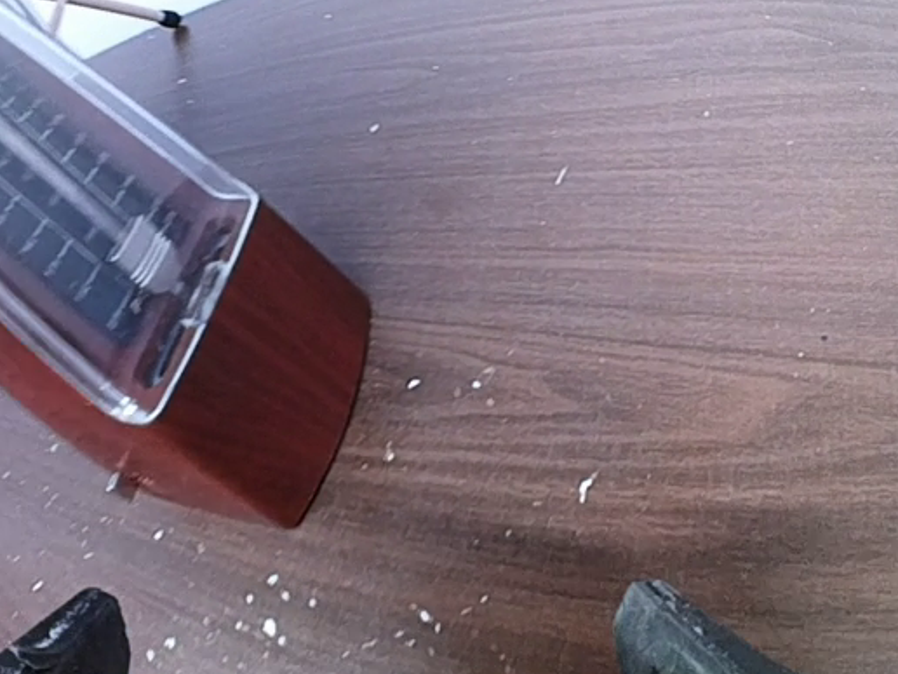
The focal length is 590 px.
Q1. Project the fingertip-to-small red-brown pyramid metronome vector onto the approach axis: how long is it (inches)? Number only.
A1. 3.0

Q2. Am I supposed to move up or down in my camera frame to point at the small red-brown pyramid metronome?
A2. up

Q3. With respect to the gripper, is the small red-brown pyramid metronome located on the left or on the right?
A3. left

